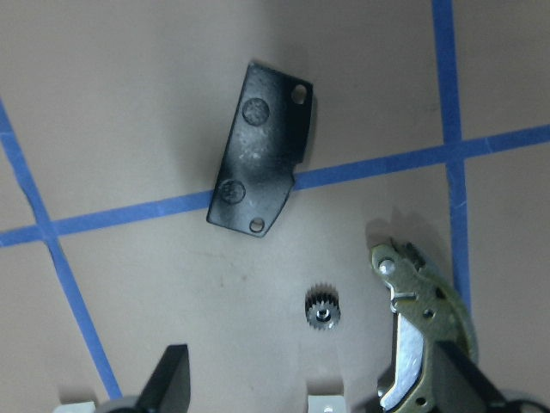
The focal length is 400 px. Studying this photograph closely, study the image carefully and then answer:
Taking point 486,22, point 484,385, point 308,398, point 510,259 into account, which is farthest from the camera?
point 308,398

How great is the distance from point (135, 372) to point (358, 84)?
0.233m

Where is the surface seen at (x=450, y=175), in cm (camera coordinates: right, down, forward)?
(9.8, -1.9, 22.5)

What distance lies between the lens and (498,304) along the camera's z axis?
0.251 meters

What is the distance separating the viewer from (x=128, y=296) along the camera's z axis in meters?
0.252

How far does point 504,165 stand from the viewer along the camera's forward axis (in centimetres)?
22.3

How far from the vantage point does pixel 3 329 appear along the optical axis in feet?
0.855

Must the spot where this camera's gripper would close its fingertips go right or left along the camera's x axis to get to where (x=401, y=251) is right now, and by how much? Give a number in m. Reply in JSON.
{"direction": "right", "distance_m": 0.058}

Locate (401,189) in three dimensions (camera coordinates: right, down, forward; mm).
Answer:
(71, -10, 227)

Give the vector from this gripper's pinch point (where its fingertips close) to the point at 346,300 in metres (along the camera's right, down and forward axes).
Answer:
(0.031, 0.001, 0.091)

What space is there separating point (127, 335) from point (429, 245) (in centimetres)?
20.0

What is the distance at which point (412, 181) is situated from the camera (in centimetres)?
22.6

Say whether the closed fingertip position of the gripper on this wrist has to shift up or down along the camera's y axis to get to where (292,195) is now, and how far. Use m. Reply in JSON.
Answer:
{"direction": "up", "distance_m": 0.065}

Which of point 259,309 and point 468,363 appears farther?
point 259,309

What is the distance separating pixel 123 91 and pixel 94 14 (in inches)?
1.53

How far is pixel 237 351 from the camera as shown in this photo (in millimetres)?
265

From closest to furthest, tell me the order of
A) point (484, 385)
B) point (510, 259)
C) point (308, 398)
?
point (484, 385) < point (510, 259) < point (308, 398)

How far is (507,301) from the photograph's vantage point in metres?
0.251

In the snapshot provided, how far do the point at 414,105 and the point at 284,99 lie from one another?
7.0 cm

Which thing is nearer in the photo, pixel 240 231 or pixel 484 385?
pixel 484 385

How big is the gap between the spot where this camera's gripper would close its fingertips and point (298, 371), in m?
0.121

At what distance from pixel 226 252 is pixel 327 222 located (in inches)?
2.51

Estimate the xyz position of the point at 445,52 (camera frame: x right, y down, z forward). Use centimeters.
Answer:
(8.6, -8.0, 20.4)

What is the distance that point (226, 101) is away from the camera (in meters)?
0.213

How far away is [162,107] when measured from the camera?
0.215 m

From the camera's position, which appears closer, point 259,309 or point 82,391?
point 259,309

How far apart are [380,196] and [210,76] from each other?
0.377 feet
